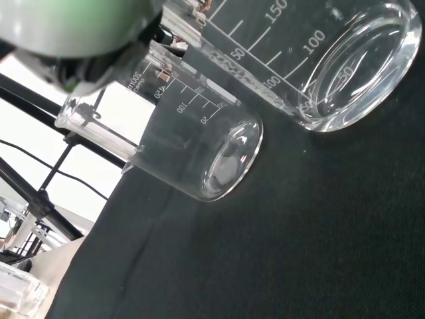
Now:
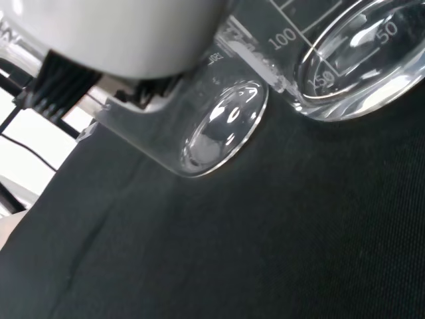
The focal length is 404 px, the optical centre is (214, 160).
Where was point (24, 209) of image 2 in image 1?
[81, 235]
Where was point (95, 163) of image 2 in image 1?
[137, 192]
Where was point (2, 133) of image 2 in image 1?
[58, 170]
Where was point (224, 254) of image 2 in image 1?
[230, 260]
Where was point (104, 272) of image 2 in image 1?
[148, 282]
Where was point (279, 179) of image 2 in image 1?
[265, 202]
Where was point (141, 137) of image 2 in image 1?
[168, 174]
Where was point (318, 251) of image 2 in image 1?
[285, 253]
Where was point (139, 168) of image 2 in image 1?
[172, 196]
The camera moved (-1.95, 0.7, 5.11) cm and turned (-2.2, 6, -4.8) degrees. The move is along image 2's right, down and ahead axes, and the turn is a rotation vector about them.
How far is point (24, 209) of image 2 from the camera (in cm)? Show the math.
Match in image 1: (81, 235)
Lens distortion: small
Corrected for the turn = (81, 235) rotated by (2.2, -6, 4.8) degrees = (28, 208)
Shift in x = 28 − 24 = 4 px, too small to triangulate
Depth by eye ≈ 62.1 cm
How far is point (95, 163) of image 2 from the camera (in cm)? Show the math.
Match in image 1: (137, 192)
Lens distortion: small
Corrected for the turn = (137, 192) rotated by (2.2, -6, 4.8) degrees = (91, 169)
Shift in y = 169 − 163 = 6 px, too small to triangulate
Depth by eye ≈ 34.7 cm
